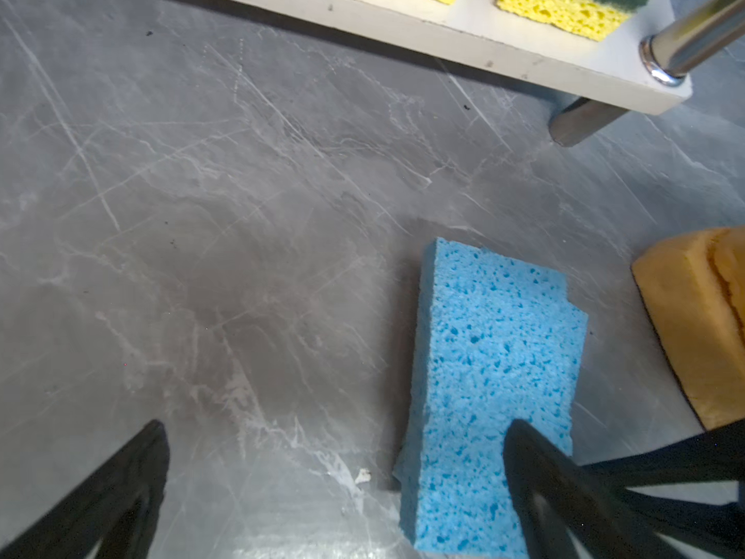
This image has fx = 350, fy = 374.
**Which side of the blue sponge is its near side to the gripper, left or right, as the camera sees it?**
left

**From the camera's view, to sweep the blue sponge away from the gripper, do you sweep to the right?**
yes

